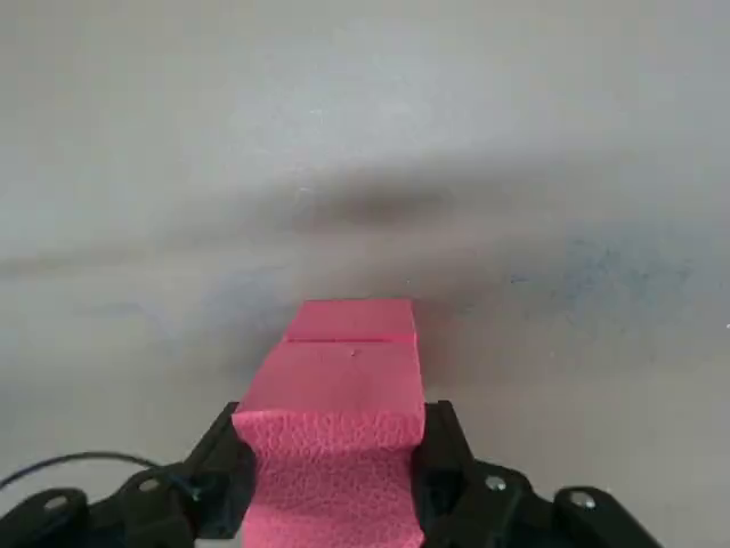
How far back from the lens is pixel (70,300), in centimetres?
approx. 26.2 centimetres
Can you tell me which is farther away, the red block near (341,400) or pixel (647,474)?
pixel (647,474)
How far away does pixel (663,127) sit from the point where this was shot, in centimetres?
approx. 23.4 centimetres
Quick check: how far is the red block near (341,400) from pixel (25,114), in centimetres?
approx. 24.3 centimetres
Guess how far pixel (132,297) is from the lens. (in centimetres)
approx. 26.1 centimetres
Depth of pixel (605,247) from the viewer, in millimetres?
approx. 249 millimetres
